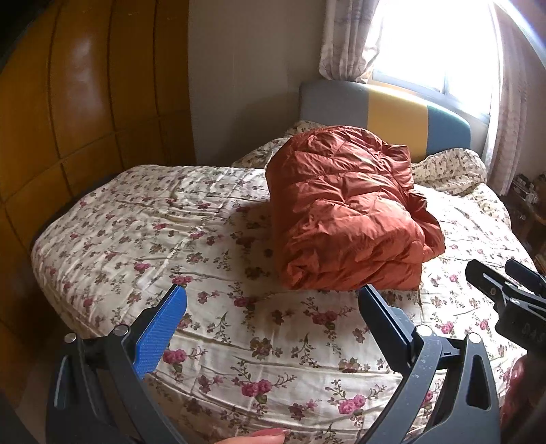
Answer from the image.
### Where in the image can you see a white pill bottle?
No white pill bottle in this image.

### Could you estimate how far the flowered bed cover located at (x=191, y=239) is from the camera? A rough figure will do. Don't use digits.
Thirty-six centimetres.

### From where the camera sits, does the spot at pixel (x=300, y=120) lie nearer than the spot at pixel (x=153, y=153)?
Yep.

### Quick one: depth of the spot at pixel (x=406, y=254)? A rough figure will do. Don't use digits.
Twenty-three centimetres.

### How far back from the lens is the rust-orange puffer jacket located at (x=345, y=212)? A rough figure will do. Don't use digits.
Twenty-four centimetres.

